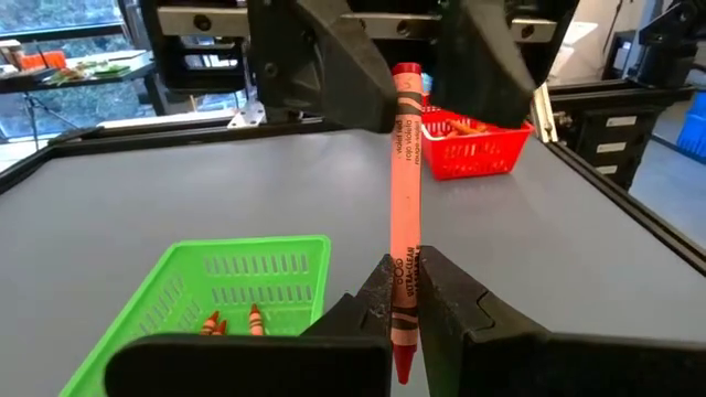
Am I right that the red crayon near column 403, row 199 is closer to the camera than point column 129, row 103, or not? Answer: yes
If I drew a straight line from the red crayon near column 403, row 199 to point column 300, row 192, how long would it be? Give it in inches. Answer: 12.6in
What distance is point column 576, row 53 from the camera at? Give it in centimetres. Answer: 264.2cm
